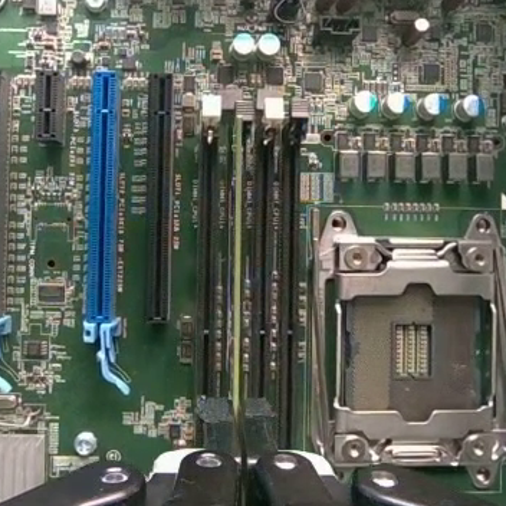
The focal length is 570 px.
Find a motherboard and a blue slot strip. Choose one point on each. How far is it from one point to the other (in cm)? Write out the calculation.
Motherboard: at (223, 206), depth ≈ 21.4 cm
Blue slot strip: at (101, 327), depth ≈ 19.8 cm
Difference in the image plane ≈ 6.0 cm
Depth difference = 21.4 - 19.8 = 1.6 cm
Straight-line distance = √(difference in the image plane² + depth difference²) = √(6.0² + 1.6²) = 6.2 cm
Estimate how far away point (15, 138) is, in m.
0.213
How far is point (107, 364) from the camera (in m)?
0.197
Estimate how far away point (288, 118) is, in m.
0.206
